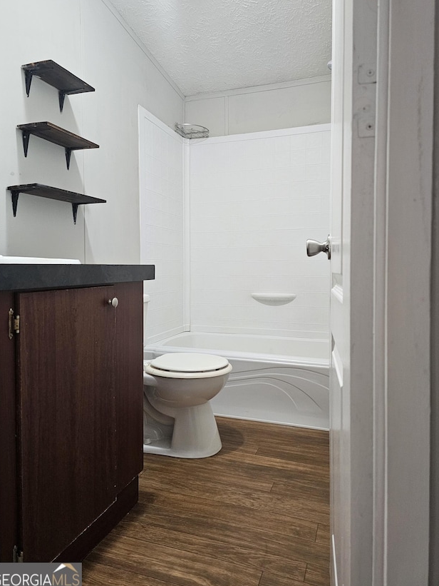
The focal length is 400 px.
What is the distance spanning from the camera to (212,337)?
11.1 feet

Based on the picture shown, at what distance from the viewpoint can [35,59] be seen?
1.77 metres

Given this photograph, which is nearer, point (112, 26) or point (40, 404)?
point (40, 404)

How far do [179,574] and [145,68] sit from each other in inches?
113

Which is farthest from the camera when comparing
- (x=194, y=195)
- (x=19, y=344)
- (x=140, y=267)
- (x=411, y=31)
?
(x=194, y=195)

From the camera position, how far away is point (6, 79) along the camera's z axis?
1.62 meters

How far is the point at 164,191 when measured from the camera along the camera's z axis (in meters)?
3.10

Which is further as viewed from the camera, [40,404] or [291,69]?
[291,69]

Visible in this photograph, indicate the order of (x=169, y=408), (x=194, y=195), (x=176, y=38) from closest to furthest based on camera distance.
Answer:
(x=169, y=408) → (x=176, y=38) → (x=194, y=195)

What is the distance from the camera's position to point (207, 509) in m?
1.61

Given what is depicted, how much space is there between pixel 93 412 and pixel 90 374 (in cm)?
12

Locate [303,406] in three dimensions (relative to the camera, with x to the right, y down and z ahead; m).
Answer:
(0.52, 0.69, 2.47)

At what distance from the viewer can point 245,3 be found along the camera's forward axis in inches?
90.0

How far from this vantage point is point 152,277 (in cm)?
166

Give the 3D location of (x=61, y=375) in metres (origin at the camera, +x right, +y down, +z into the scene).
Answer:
(-0.44, 0.23, 1.13)

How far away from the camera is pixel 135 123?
266 cm

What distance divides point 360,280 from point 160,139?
288 centimetres

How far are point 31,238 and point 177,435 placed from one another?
1205mm

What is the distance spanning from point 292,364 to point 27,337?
175cm

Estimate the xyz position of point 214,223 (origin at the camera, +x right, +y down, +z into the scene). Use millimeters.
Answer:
(-46, -597, 3437)

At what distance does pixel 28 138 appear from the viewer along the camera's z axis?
173 cm

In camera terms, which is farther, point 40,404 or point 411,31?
point 40,404

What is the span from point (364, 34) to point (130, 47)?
2.61m
